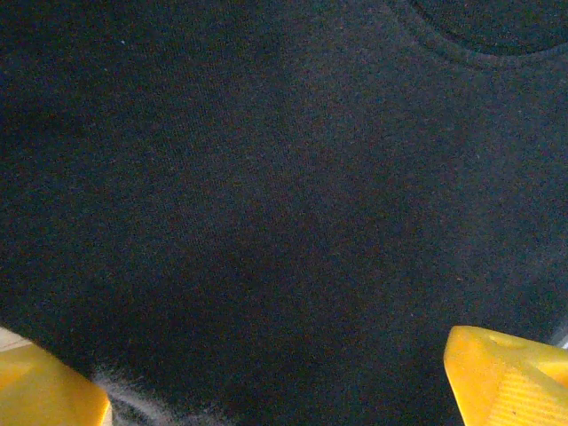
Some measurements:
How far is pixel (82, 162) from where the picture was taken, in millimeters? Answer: 85 mm.
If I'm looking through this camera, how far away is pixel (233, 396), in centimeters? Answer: 10.9 cm.
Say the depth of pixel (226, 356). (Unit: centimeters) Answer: 10.6 cm.
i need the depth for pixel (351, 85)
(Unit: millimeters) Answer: 111 mm.
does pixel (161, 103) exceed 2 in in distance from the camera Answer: Yes.
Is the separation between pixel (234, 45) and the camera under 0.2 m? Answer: Yes.
